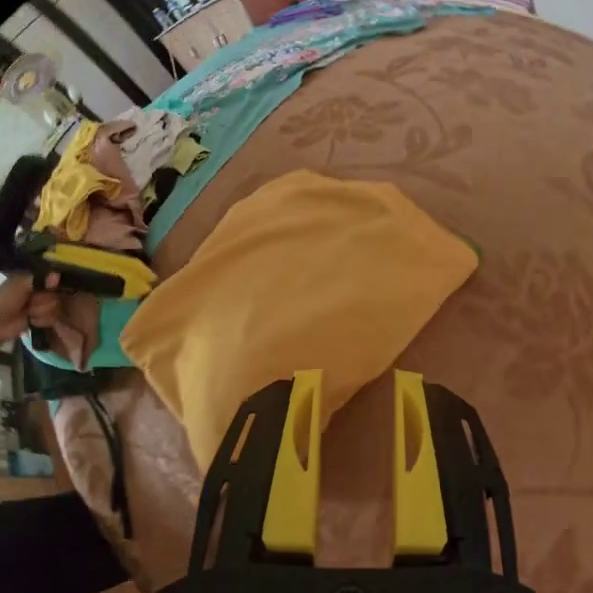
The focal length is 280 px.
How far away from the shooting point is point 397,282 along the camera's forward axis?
0.260 m

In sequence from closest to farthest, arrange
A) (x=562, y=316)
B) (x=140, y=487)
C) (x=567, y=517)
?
(x=567, y=517)
(x=562, y=316)
(x=140, y=487)

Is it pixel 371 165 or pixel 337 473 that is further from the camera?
pixel 371 165

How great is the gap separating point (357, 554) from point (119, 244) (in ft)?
1.707

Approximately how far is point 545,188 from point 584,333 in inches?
7.76

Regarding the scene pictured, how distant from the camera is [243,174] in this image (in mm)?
492

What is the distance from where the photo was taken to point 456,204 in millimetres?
296

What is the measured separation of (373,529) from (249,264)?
29.8 cm

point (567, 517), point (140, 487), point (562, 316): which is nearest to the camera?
point (567, 517)

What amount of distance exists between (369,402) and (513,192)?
307 millimetres

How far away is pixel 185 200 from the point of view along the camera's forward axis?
0.532 metres

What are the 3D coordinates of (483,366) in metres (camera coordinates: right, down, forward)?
(0.165, 0.054, 0.206)

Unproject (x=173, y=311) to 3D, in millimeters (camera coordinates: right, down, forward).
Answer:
(-155, 12, 344)

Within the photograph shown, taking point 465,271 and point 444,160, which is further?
point 444,160

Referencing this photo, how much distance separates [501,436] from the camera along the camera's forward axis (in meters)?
0.171

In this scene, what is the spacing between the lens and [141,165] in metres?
0.562

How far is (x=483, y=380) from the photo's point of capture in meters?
0.200

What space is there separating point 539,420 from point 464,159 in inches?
13.25

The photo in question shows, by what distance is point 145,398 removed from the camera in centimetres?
36.4

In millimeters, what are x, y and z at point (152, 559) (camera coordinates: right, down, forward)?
(-219, 323, 240)

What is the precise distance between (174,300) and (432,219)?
31.9 centimetres

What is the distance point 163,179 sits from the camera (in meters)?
0.596

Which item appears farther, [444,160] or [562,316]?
[444,160]
